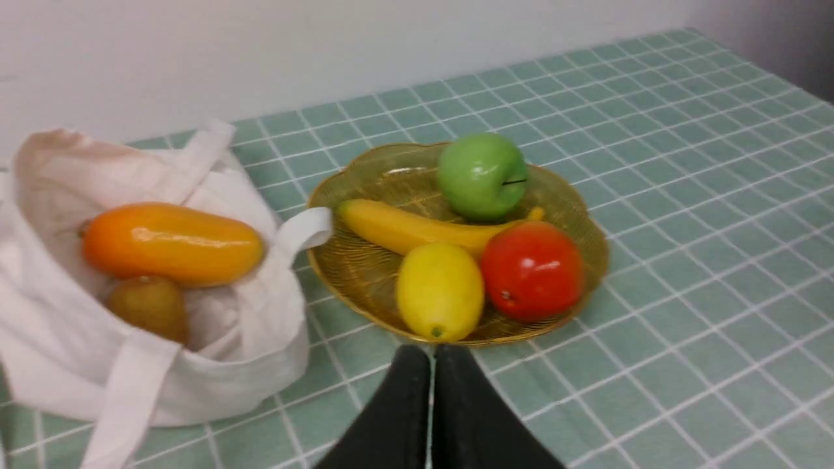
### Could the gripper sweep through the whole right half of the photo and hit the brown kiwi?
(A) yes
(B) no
B

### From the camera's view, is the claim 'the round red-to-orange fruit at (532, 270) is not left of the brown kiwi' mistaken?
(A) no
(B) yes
A

